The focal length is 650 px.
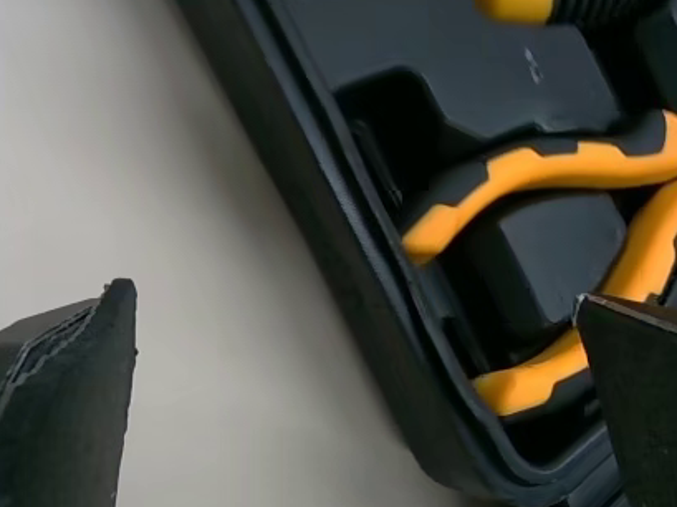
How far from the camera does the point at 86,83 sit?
0.12m

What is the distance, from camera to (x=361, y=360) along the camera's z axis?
5.19 inches

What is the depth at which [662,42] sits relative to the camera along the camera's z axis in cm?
17.3

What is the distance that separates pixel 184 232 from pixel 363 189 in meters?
0.04

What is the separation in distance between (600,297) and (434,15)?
0.07 m

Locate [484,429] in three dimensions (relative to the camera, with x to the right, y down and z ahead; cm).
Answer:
(2.6, 3.1, 11.5)

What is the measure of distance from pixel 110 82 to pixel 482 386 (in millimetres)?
91

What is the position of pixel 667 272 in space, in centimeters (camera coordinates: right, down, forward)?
(7.3, 0.4, 14.7)

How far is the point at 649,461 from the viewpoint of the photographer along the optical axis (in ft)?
0.26

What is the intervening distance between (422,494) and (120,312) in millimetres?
77

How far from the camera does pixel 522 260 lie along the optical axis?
0.13 m

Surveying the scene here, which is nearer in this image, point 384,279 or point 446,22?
point 384,279

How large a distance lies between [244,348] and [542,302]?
60 millimetres

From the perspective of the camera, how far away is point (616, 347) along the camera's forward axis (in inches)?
3.43

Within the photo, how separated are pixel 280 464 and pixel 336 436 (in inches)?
0.50

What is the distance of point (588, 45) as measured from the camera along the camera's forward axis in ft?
0.54

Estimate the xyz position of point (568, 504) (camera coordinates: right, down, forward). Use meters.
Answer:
(0.045, 0.049, 0.126)

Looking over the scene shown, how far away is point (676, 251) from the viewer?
15.0cm

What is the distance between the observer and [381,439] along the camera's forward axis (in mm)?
131
